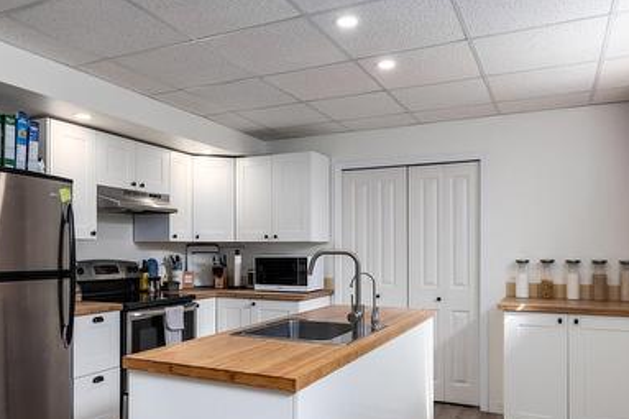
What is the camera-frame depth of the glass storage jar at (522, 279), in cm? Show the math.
Edge pixels: (522, 259), (522, 298)
Physical size across the line of sight ≈ 30.6 cm
Size in the image = 298 - 259 = 39 px
Focal length ≈ 510 px
Depth = focal length · physical size / size in the image = 510 · 30.6 / 39 = 400.2 cm
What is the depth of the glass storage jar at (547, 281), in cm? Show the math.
Edge pixels: (546, 258), (546, 299)
Physical size across the line of sight ≈ 31.0 cm
Size in the image = 299 - 258 = 41 px
Depth = focal length · physical size / size in the image = 510 · 31.0 / 41 = 385.6 cm
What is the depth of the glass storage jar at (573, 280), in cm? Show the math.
Edge pixels: (572, 259), (572, 300)
Physical size across the line of sight ≈ 30.2 cm
Size in the image = 300 - 259 = 41 px
Depth = focal length · physical size / size in the image = 510 · 30.2 / 41 = 375.7 cm
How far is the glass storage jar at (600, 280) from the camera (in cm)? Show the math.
Edge pixels: (599, 259), (599, 301)
Physical size across the line of sight ≈ 30.7 cm
Size in the image = 301 - 259 = 42 px
Depth = focal length · physical size / size in the image = 510 · 30.7 / 42 = 372.8 cm
